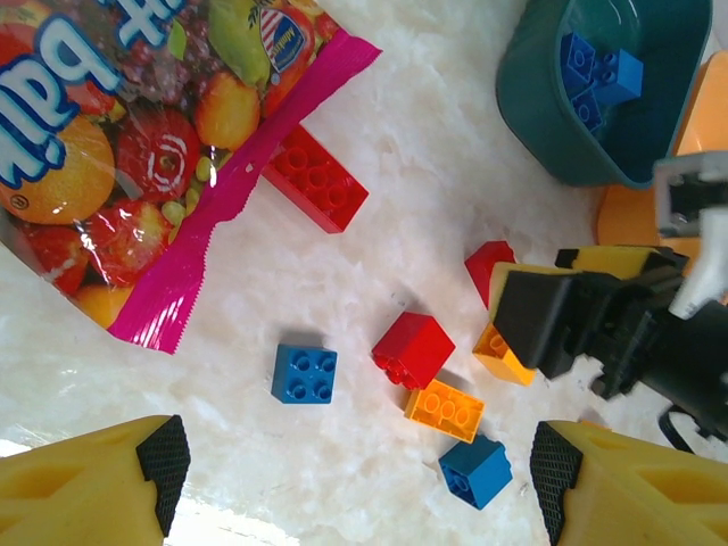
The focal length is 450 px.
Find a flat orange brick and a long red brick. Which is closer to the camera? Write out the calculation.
Flat orange brick: pixel (444, 411), depth ≈ 32.0 cm
Long red brick: pixel (316, 176), depth ≈ 26.2 cm
Comparison: 26.2 < 32.0
Closer to the camera: long red brick
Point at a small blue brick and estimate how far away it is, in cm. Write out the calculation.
Pixel: (305, 372)
Endpoints: (275, 373), (333, 378)
Span in the image = √((333 - 275)² + (378 - 373)²) = 58 px
Real span ≈ 3.5 cm
Depth = focal length × real span / span in the image = 450 × 3.5 / 58 = 27.2 cm
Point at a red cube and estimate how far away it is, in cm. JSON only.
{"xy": [413, 348], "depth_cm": 28.6}
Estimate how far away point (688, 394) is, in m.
0.214
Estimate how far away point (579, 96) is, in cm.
36.5
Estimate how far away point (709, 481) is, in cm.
6.7
